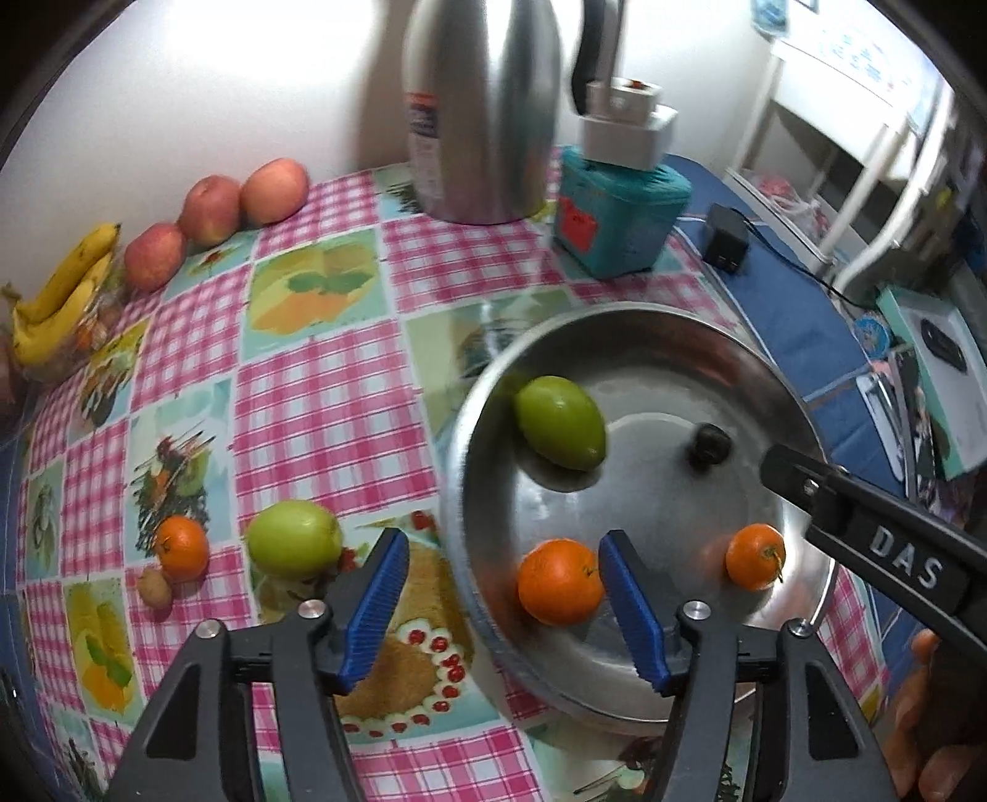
<question>Suppose the green apple stays put and the green mango is blown toward it. Would the green mango drift to the right in the photo?</question>
<answer>no</answer>
<question>Looking at a see-through print of this image from the printed side, is the green apple to the right or left of the larger orange at 560,590?</question>
<answer>left</answer>
